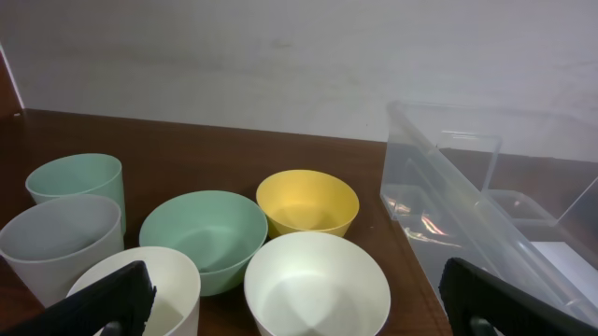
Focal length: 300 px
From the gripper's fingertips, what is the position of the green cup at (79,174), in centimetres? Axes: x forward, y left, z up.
(21.4, 22.5, 2.8)
